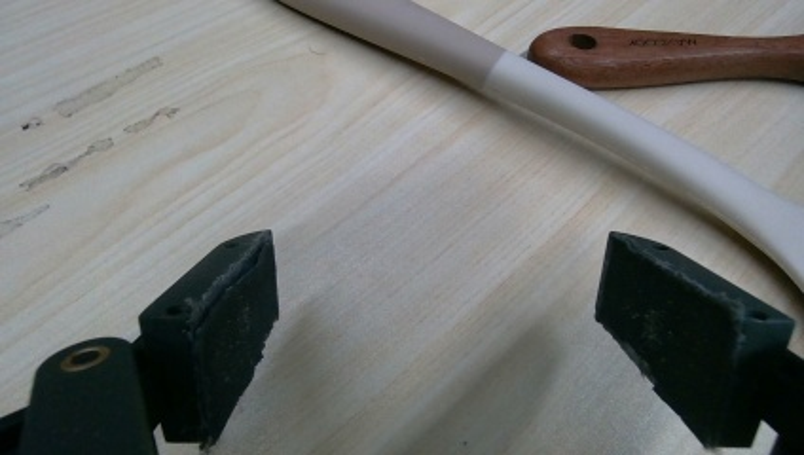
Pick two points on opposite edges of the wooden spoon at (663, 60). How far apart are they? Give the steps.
Physical size ≈ 1.8 cm
Edges: (663, 33), (663, 84)
Size in the image = 84 - 33 = 51 px
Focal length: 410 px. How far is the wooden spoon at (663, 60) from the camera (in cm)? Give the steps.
Distance from the camera = focal length * physical size / size in the image = 410 * 1.8 / 51 = 14.5 cm
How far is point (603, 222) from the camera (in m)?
0.128
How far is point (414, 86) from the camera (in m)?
0.151
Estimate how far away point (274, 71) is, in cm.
15.3
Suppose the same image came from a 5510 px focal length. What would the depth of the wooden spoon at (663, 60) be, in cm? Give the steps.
Distance from the camera = focal length * physical size / size in the image = 5510 * 1.8 / 51 = 194.5 cm
